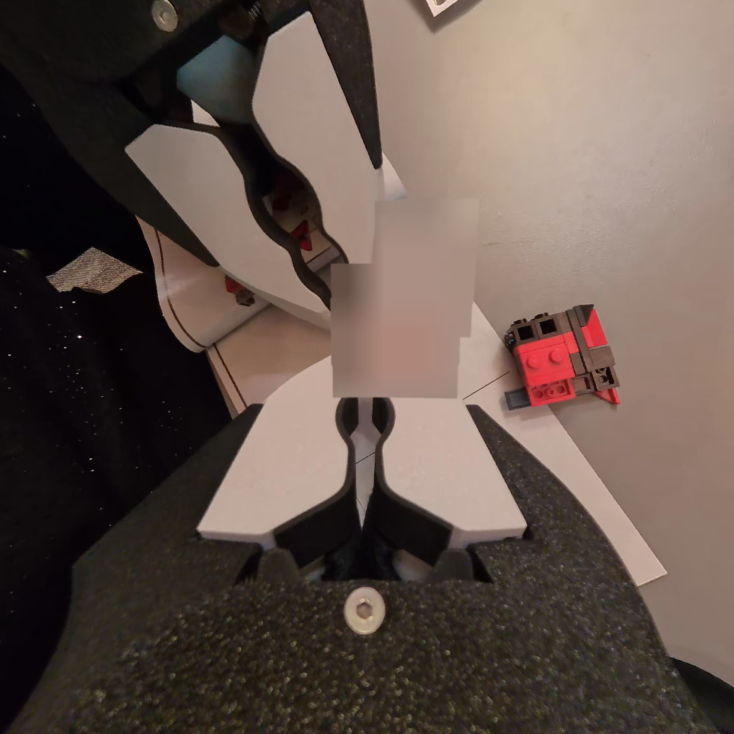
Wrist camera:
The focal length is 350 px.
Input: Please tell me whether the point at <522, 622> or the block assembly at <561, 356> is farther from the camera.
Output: The block assembly at <561, 356>.
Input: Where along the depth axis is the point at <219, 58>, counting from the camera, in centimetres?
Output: 11.1 centimetres.
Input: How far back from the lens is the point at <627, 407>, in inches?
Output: 5.3 inches.
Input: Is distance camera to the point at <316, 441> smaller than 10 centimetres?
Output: Yes.
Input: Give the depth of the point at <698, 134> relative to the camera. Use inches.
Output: 5.3 inches.
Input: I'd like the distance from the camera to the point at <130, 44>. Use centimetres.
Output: 9.0 centimetres.
